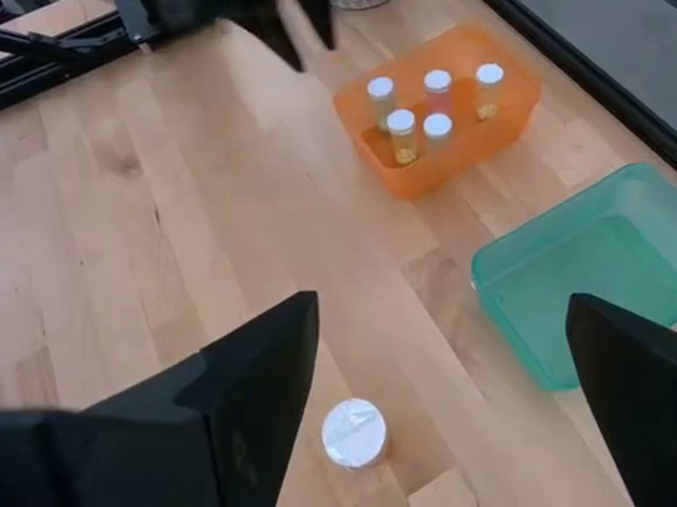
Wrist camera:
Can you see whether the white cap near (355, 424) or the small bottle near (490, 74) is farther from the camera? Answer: small bottle
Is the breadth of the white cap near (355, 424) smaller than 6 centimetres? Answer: Yes
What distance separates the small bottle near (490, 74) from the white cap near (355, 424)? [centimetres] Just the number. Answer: 36.1
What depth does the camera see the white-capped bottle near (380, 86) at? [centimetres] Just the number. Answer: 50.6
